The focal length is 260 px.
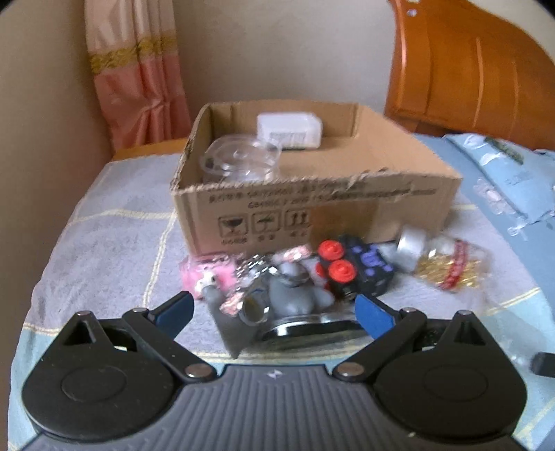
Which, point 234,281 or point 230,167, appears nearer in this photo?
point 234,281

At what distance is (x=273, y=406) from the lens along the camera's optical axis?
46mm

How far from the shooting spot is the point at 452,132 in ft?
2.382

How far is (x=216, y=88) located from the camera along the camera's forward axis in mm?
801

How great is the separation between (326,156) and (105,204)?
29.9cm

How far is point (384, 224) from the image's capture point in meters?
0.210

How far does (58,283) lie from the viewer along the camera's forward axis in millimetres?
182

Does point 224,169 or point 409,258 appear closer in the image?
point 409,258

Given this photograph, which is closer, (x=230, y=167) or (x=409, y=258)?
(x=409, y=258)

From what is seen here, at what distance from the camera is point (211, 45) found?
2.267ft

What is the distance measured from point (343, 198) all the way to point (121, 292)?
0.644 ft

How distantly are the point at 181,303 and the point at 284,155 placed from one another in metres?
0.264

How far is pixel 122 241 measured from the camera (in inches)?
8.98

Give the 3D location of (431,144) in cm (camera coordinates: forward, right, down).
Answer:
(68.7, 50.7, -28.6)

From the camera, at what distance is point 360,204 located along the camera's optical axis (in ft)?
0.627

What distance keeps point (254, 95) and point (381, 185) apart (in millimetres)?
810

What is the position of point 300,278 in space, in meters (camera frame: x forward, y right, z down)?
(0.151, 0.015, 0.027)

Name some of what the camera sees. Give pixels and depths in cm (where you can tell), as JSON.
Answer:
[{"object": "clear tub", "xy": [239, 161]}, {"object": "cardboard box", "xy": [312, 208], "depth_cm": 18.5}, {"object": "curtain", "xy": [139, 69], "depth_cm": 46.5}, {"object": "white packet", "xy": [290, 130], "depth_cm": 32.5}, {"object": "pink toy", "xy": [205, 278], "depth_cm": 17.6}]
